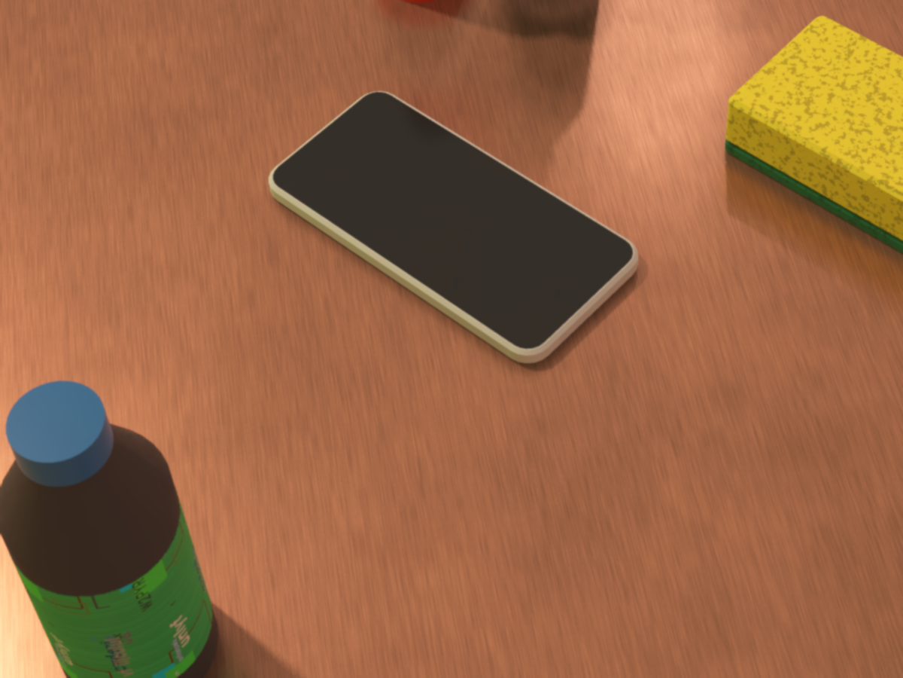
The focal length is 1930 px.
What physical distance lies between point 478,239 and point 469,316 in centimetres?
3.9

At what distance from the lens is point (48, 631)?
25.21 inches

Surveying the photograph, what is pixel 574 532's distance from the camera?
2.313 ft

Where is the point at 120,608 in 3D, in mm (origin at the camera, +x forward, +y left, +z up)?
(615, 106, -86)

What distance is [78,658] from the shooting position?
2.108 ft

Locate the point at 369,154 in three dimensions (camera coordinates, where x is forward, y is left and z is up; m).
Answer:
(0.814, 0.035, 0.078)

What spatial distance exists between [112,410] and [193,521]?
63 millimetres

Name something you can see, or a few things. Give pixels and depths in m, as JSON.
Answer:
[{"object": "phone", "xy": [454, 225], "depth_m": 0.787}]

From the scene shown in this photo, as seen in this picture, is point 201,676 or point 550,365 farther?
point 550,365

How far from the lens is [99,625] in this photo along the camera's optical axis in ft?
2.034

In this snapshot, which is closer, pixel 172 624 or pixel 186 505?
pixel 172 624

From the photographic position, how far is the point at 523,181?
800mm

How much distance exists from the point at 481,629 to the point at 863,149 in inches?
9.87

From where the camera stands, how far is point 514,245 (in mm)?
779

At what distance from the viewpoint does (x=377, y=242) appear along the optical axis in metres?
0.784

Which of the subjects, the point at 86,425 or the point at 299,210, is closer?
the point at 86,425

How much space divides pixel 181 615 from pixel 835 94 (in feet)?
1.133

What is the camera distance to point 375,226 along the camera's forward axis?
79.0cm
